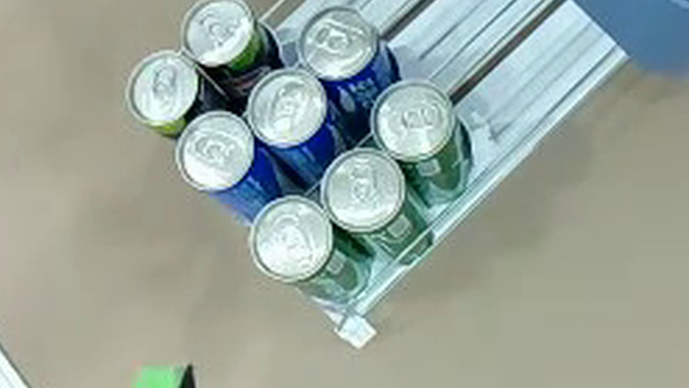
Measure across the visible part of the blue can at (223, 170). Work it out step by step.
Physical size ≈ 4.6 cm
Opposite edges: (200, 189), (257, 144)
Size in pixels = sqrt((257 - 200)^2 + (189 - 144)^2) = 73 px
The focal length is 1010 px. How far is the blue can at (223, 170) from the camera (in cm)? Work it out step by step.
Distance from the camera = focal length * physical size / size in pixels = 1010 * 4.6 / 73 = 63.6 cm
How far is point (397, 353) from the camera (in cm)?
71.3
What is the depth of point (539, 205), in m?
0.732
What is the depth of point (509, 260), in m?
0.723
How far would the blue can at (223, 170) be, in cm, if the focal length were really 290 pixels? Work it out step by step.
Distance from the camera = focal length * physical size / size in pixels = 290 * 4.6 / 73 = 18.3 cm
